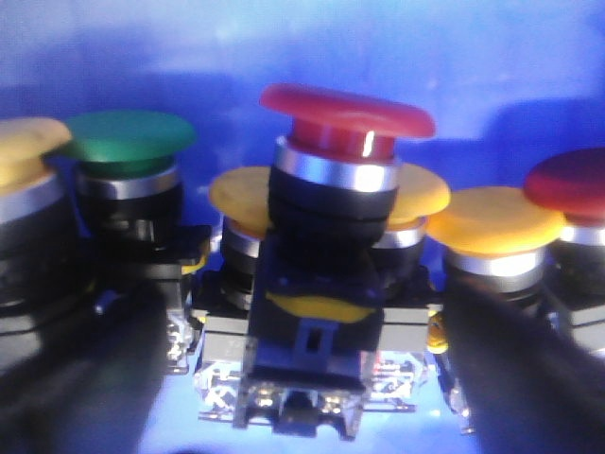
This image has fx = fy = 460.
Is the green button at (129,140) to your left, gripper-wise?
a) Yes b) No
a
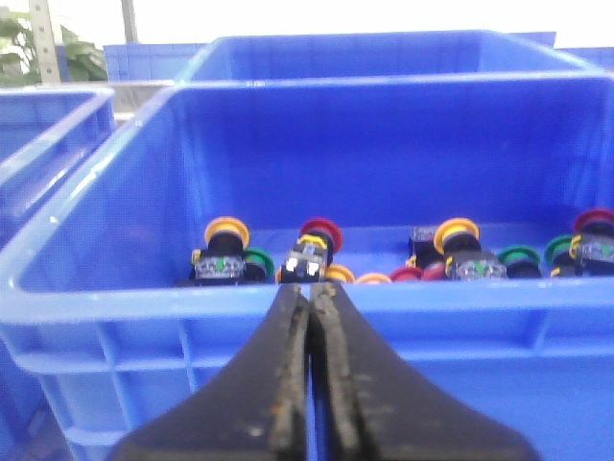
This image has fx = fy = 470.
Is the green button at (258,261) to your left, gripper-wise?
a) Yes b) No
a
